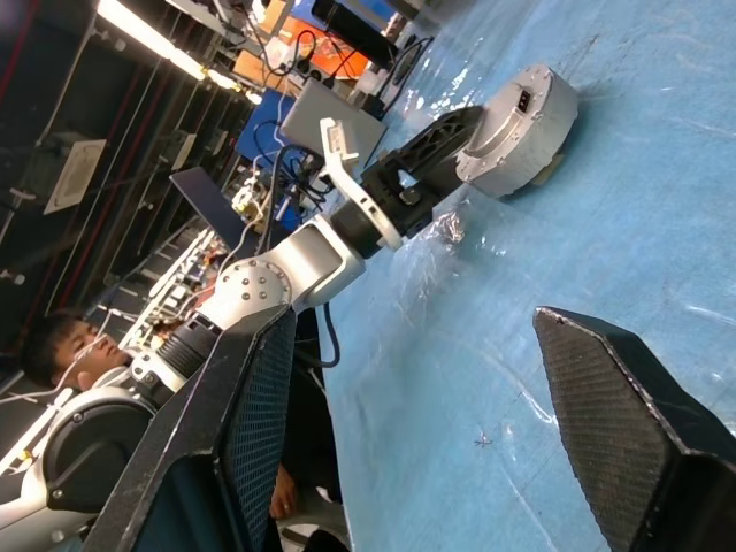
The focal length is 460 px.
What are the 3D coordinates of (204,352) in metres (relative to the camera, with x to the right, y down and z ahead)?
(-0.107, 0.048, 0.304)

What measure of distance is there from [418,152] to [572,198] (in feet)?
0.343

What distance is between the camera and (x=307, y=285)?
1.062ft

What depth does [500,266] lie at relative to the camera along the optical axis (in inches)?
11.61

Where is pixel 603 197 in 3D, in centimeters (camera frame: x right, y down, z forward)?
(12.6, -4.4, 24.0)

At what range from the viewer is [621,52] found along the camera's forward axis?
291mm

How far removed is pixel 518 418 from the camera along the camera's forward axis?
22.0cm

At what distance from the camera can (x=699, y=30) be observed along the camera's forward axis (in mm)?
238

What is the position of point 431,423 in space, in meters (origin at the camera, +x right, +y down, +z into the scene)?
(0.042, 0.090, 0.287)

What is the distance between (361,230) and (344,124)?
0.080 m

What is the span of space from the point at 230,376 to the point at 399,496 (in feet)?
0.801

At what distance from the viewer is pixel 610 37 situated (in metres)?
0.311

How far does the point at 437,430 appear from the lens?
0.278m

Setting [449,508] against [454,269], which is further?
[454,269]

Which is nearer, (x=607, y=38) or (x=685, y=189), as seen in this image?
(x=685, y=189)

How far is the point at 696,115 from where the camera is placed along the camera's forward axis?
21.0 cm

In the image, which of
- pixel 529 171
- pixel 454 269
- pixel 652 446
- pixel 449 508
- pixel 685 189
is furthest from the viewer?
pixel 454 269

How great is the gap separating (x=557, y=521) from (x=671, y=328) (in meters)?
0.086

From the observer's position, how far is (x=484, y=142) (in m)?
0.294

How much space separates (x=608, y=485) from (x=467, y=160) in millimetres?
275

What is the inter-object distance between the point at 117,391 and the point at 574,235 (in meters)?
0.288

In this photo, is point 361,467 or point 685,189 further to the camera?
point 361,467

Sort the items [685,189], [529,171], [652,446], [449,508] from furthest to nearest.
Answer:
[529,171]
[449,508]
[685,189]
[652,446]
